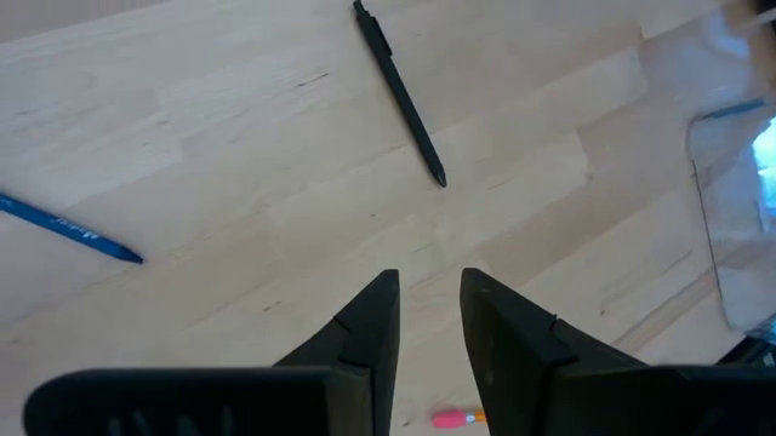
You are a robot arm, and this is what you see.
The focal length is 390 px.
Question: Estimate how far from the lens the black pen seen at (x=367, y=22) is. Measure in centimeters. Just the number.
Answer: 27.8

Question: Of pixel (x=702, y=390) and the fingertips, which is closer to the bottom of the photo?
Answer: pixel (x=702, y=390)

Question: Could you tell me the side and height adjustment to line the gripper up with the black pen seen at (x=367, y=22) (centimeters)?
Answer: 2.8 to the left, then 9.4 up

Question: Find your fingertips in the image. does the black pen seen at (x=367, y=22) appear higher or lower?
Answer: higher

